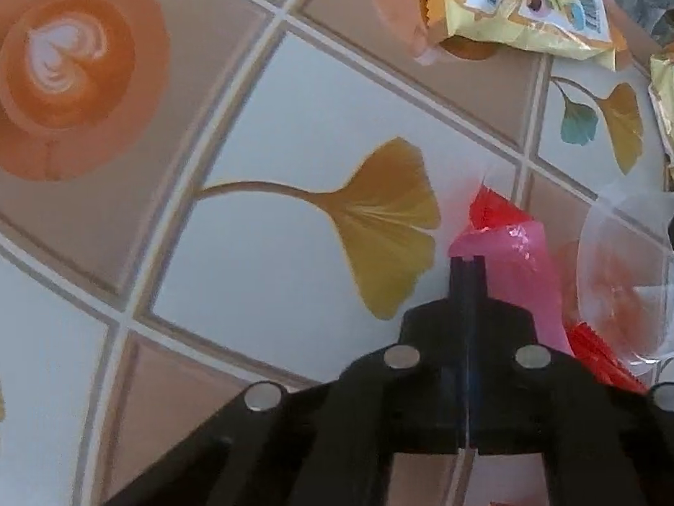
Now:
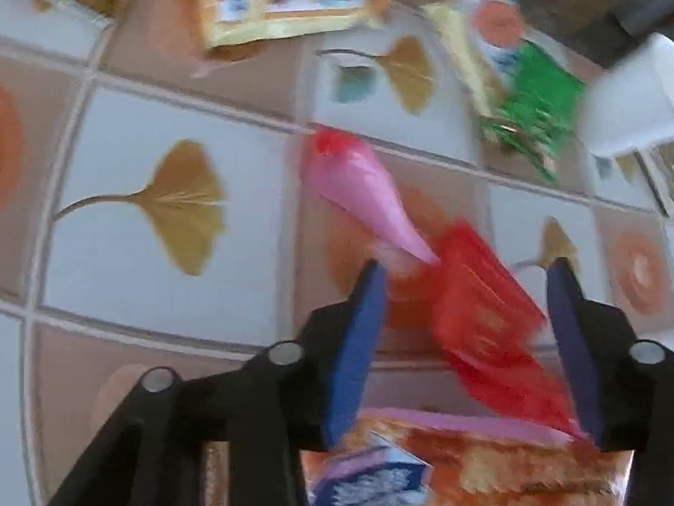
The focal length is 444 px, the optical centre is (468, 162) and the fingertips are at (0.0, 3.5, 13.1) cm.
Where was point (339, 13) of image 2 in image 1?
[585, 42]
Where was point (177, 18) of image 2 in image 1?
out of view
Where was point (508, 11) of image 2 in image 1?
out of view
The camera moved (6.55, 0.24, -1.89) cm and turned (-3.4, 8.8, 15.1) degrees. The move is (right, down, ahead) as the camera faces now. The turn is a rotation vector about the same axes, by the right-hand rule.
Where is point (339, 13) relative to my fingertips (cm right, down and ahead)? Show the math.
In image 1: (585, 42)
Lens distortion: too large to triangulate
Depth by eye ≈ 19.4 cm
Right of the camera ≈ -6.1 cm
Down from the camera ≈ -7.0 cm
Offset = (right, down, depth) - fingertips = (-6.1, -7.0, 19.4) - (0.0, 3.5, 13.1) = (-6.1, -10.5, 6.3) cm
Between the fingers? no
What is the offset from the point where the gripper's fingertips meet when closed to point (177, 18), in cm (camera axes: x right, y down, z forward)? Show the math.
In image 1: out of view, so can't triangulate
Depth by eye ≈ 15.6 cm
Right of the camera ≈ -12.7 cm
Down from the camera ≈ -6.3 cm
Offset = (right, down, depth) - fingertips = (-12.7, -6.3, 15.6) - (0.0, 3.5, 13.1) = (-12.7, -9.8, 2.5) cm
Between the fingers? no
